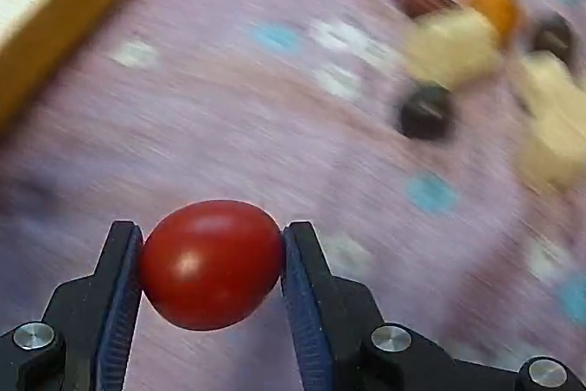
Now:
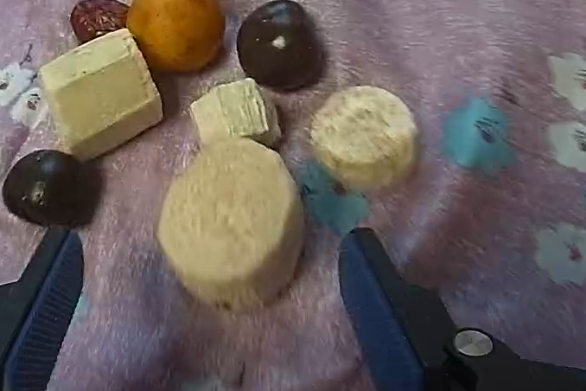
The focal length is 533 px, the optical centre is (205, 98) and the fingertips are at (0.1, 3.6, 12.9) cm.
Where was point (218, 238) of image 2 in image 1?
[575, 140]
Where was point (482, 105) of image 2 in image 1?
out of view
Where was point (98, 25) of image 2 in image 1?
[431, 5]
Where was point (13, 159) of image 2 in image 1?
[379, 88]
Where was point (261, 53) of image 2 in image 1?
[550, 43]
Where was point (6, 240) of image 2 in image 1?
[381, 147]
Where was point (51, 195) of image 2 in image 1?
[446, 111]
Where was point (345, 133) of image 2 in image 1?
out of view
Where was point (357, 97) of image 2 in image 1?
out of view
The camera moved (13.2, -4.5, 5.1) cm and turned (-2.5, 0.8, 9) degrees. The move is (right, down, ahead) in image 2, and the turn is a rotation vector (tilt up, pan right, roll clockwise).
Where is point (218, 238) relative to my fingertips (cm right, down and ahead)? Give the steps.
Match in image 1: (575, 140)
Lens distortion: too large to triangulate
Depth by eye ≈ 11.4 cm
Right of the camera = (x − centre x) × depth / focal length = (218 − 205) × 11.4 / 533 = 0.3 cm
Down from the camera = (y − centre y) × depth / focal length = (238 − 98) × 11.4 / 533 = 3.0 cm
From the fingertips = (right, down, depth) − fingertips = (0.3, 3.0, 11.4) − (0.1, 3.6, 12.9) = (0.2, -0.6, -1.5) cm
Between the fingers? yes
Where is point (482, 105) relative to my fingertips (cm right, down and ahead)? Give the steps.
Match in image 1: out of view, so can't triangulate
Depth by eye ≈ 13.9 cm
Right of the camera ≈ 8.0 cm
Down from the camera ≈ 0.2 cm
From the fingertips = (right, down, depth) − fingertips = (8.0, 0.2, 13.9) − (0.1, 3.6, 12.9) = (7.9, -3.4, 1.0) cm
Between the fingers? no
